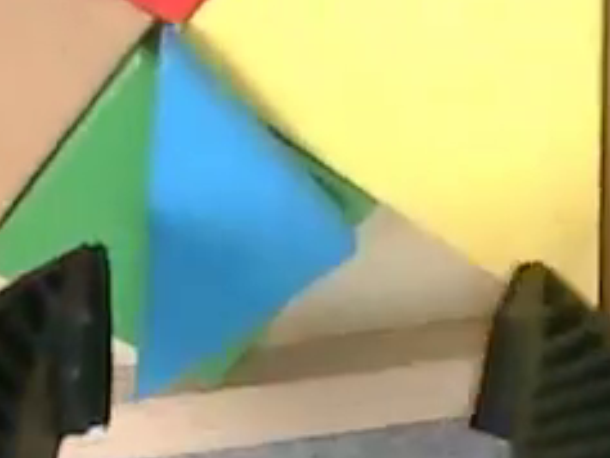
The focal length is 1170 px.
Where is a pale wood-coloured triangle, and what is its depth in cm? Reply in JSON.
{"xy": [34, 34], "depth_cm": 13.9}
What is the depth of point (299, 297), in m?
0.160
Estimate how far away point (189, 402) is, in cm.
16.5
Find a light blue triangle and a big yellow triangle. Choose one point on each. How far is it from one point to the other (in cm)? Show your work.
Light blue triangle: at (245, 227), depth ≈ 14.6 cm
Big yellow triangle: at (413, 16), depth ≈ 14.0 cm
Gap across the image ≈ 3.3 cm
Depth gap = 14.6 − 14.0 = 0.6 cm
Total distance = √(gap across the image² + depth gap²) = √(3.3² + 0.6²) = 3.4 cm
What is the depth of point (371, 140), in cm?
14.6
